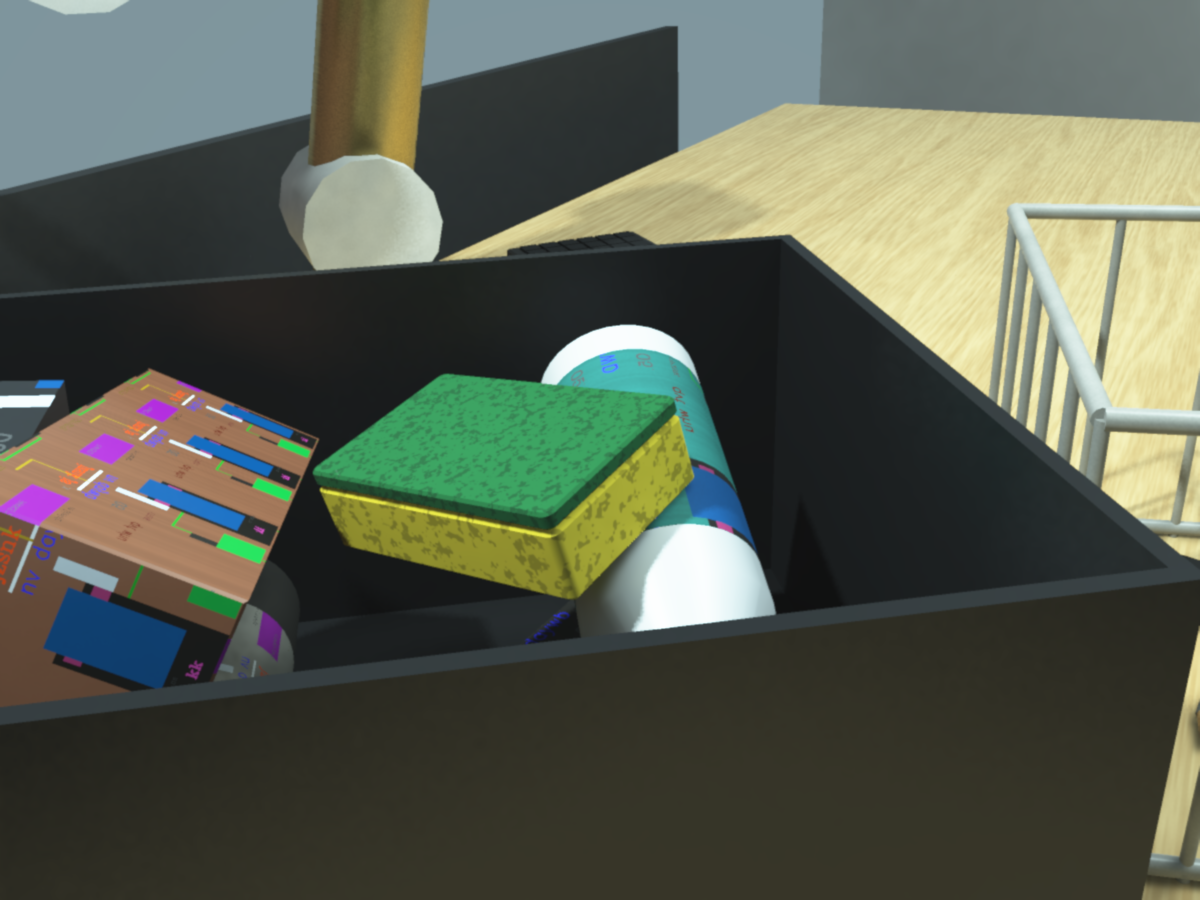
Farther one, the surface at (x=385, y=703) or the box at (x=136, y=539)?
the box at (x=136, y=539)
The surface at (x=662, y=889) or the sponge at (x=509, y=479), farther from camera?
the sponge at (x=509, y=479)
which one closer to camera, the surface at (x=226, y=387) or the surface at (x=609, y=726)?
the surface at (x=609, y=726)
how about the surface at (x=358, y=627), is it farther than 40 centimetres from the camera
Answer yes or no.
yes
depth check: the surface at (x=711, y=340) beyond the surface at (x=660, y=695)? Answer yes or no.
yes
